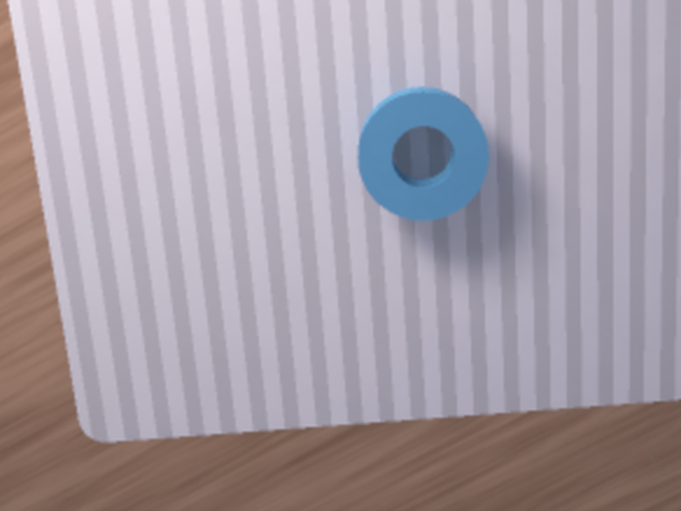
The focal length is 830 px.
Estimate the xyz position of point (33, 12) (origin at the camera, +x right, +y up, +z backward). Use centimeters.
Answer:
(-15.2, 12.1, -41.9)

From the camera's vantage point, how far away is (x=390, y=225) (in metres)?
0.45

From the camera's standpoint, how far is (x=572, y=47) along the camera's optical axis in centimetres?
41.0

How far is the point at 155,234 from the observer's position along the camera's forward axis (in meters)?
0.45

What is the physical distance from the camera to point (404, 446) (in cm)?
48.8

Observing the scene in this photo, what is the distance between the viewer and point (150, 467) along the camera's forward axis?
49.9cm

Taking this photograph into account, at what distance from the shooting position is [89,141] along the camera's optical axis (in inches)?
17.27

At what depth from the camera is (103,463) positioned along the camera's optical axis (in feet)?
1.64

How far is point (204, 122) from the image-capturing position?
0.43 m

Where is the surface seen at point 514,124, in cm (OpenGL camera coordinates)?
(9.1, 6.8, -42.5)

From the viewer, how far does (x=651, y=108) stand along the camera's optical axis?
0.42m
